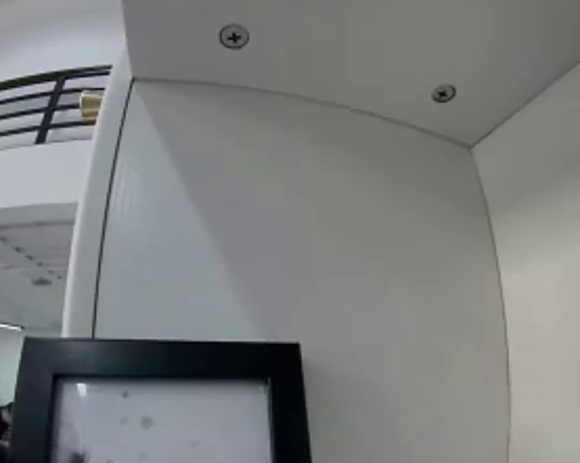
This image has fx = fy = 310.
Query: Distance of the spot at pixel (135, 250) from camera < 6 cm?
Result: no
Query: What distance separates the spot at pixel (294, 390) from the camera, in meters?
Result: 0.113 m
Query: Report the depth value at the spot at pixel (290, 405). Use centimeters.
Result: 10.9 cm
